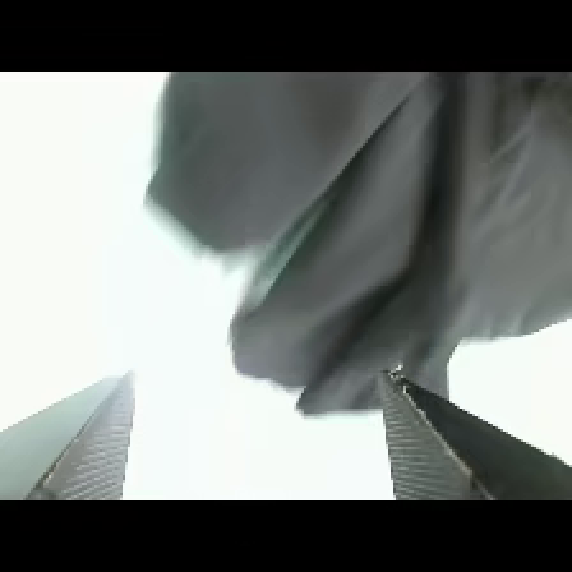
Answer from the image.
Q: How far away does the spot at pixel (282, 455) sit from the point where this was shot? Answer in cm. Roughly is fine. Write numbers in words.
A: thirty-five centimetres
Q: Pick the farther one: the spot at pixel (82, 374) or the spot at pixel (75, 151).
A: the spot at pixel (82, 374)
Q: Need depth of the spot at pixel (128, 159) from the camera. Answer in cm. Roughly is fine. Write numbers in words.
A: twenty-two centimetres
